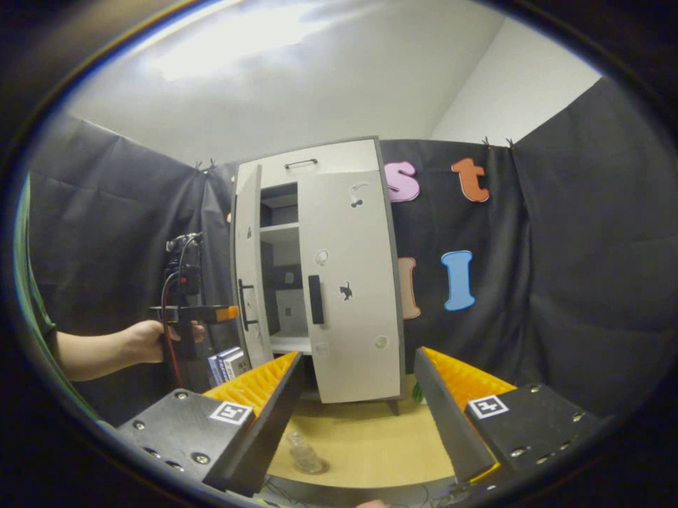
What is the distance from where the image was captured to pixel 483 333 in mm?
930

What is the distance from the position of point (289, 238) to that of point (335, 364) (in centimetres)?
59.7

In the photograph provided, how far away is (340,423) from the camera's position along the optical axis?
622 mm

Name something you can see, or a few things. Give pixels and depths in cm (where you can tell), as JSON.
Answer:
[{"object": "table", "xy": [367, 444]}, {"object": "bottle", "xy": [304, 451]}, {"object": "cabinet", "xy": [318, 275], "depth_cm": 65.9}]

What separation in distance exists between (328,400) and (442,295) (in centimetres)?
73.4

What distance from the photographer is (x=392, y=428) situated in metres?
0.558

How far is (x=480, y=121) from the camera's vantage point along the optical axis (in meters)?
1.315

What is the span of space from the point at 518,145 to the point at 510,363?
147.8 cm

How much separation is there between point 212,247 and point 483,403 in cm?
116.1

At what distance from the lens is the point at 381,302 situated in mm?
631

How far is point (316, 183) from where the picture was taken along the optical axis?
0.707m

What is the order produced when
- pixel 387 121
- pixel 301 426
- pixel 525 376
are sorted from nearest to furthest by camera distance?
pixel 301 426 < pixel 525 376 < pixel 387 121

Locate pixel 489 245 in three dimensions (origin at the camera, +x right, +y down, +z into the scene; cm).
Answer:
(76.4, -5.6, 97.0)

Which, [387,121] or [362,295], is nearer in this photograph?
[362,295]

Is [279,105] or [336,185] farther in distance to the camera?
[279,105]

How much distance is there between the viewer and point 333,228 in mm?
679

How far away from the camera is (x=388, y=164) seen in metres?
1.072

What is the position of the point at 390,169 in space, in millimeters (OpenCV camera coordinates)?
(253, -488, 1058)
